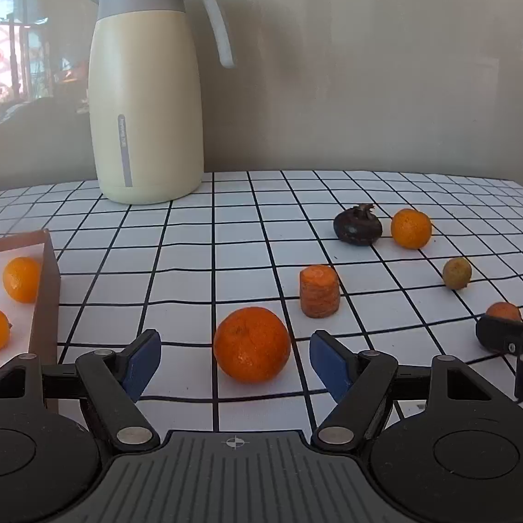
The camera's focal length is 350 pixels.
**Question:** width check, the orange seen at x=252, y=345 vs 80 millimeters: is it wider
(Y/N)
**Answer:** N

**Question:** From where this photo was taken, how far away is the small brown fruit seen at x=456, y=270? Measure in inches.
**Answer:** ~8.9 inches

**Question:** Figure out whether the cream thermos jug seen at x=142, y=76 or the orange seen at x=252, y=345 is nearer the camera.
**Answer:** the orange

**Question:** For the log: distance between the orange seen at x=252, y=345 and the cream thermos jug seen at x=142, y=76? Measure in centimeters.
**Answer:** ~29.0 centimeters

